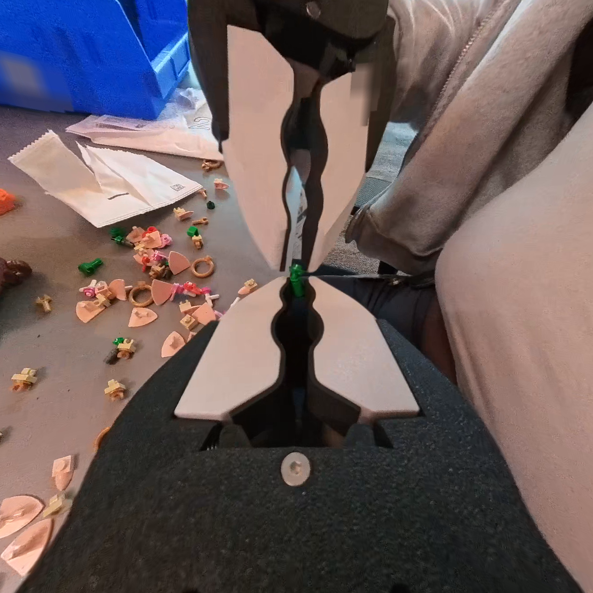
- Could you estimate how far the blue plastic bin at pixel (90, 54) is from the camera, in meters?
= 0.257
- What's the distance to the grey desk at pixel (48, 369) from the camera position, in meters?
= 0.163
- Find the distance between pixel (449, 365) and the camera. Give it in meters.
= 0.200
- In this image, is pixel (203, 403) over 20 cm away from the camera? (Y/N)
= N.
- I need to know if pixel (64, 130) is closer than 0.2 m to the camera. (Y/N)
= N.
